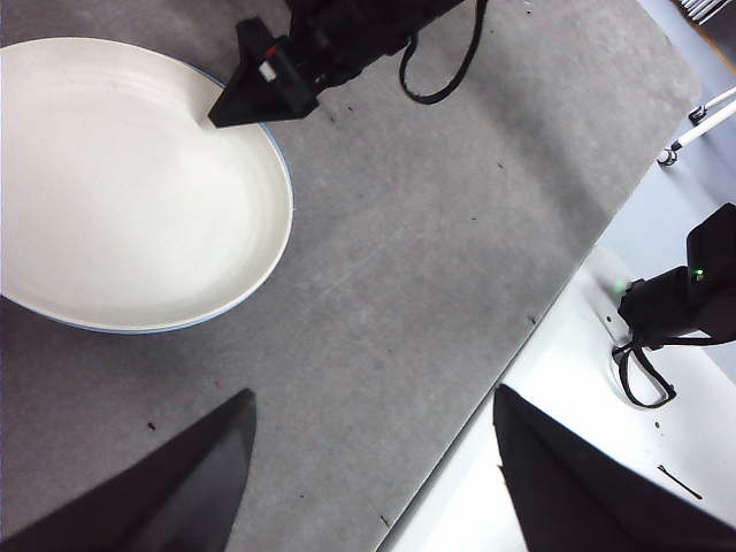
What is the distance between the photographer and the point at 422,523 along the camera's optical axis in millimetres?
353

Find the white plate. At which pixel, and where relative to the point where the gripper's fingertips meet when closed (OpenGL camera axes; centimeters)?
(128, 185), offset (-15.3, 8.5, -19.8)

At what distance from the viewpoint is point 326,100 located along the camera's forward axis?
450mm

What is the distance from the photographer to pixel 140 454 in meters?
0.292

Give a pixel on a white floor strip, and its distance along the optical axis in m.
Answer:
(575, 381), 0.463 m

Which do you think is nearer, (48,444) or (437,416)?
(48,444)

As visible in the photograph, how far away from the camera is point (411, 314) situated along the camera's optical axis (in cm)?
41.1

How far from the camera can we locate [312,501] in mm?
326

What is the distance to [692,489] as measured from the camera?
1.577ft

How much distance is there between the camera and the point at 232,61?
0.421 metres

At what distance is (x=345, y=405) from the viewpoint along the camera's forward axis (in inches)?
14.12

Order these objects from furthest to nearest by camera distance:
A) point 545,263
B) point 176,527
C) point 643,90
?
1. point 643,90
2. point 545,263
3. point 176,527

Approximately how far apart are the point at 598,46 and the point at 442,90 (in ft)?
1.045

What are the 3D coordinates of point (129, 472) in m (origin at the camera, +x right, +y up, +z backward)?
(-0.040, -0.032, -0.085)

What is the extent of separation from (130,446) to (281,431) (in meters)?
0.086

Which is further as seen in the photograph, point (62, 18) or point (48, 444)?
point (62, 18)

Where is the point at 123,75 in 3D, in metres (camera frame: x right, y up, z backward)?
(-0.159, 0.127, -0.330)

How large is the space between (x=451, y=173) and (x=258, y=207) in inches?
8.25

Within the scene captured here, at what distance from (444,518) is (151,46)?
40.2 cm
